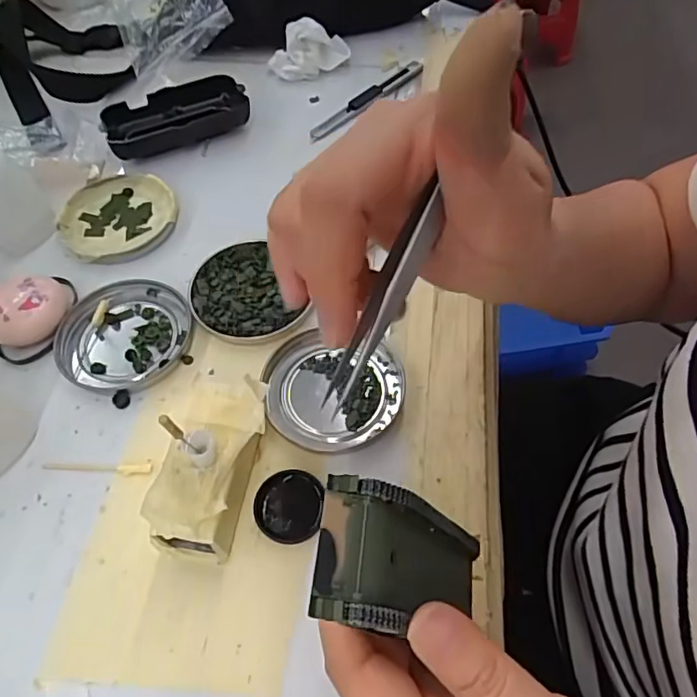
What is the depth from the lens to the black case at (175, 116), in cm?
43.7
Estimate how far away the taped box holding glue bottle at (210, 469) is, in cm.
27.5
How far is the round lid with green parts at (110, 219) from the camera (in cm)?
39.4
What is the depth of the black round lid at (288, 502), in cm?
28.0
